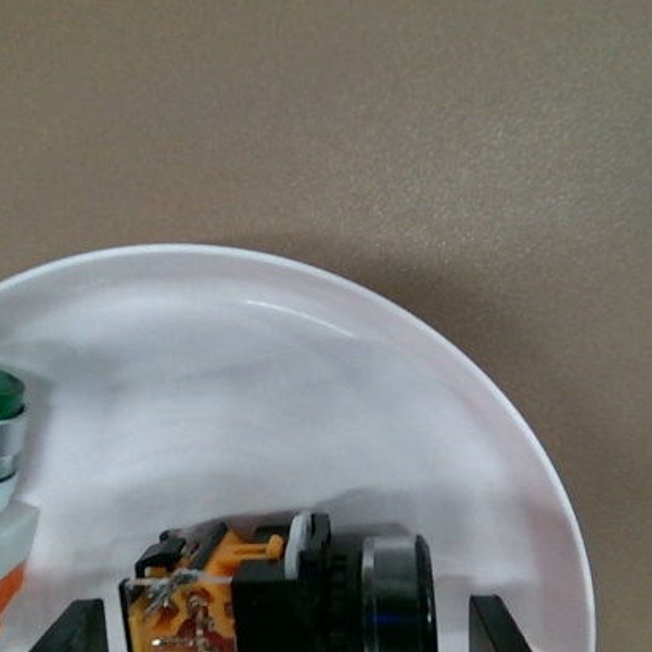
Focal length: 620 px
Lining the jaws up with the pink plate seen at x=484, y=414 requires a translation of 0.046 meters to the right and 0.055 meters up.
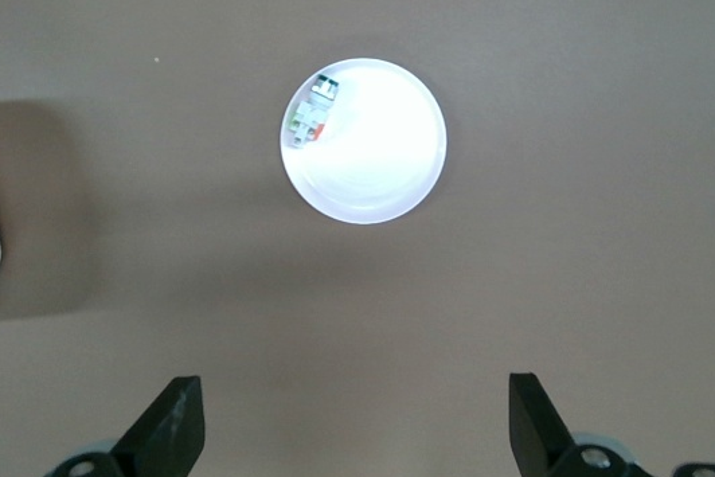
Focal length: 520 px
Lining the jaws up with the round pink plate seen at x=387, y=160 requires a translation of 0.012 meters to the right and 0.049 meters up.
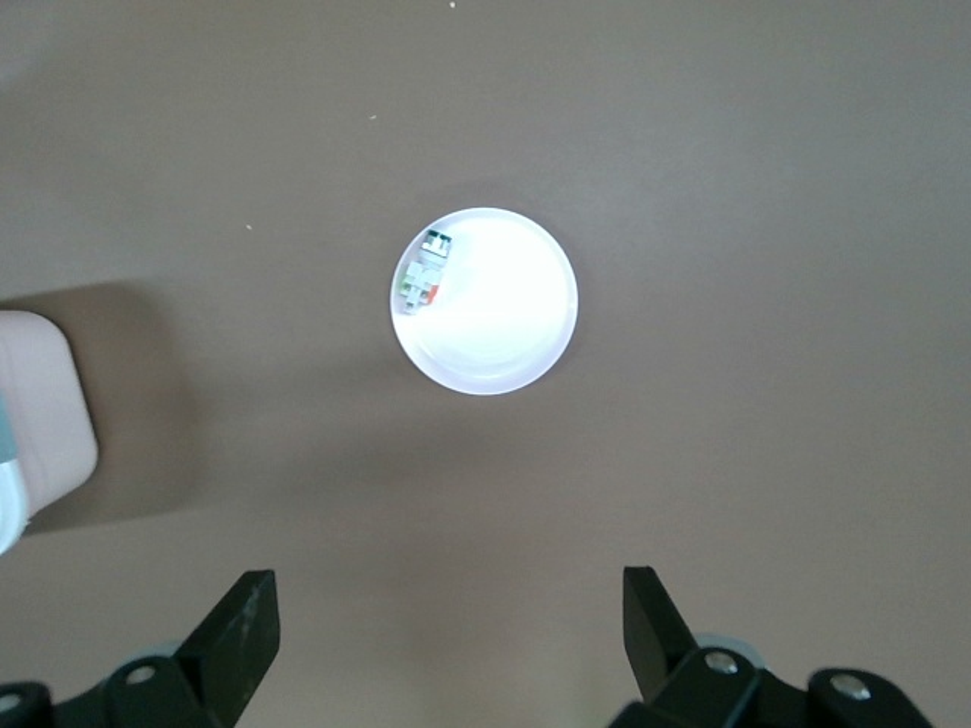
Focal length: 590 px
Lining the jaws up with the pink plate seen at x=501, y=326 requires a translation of 0.028 meters to the right and 0.049 meters up.
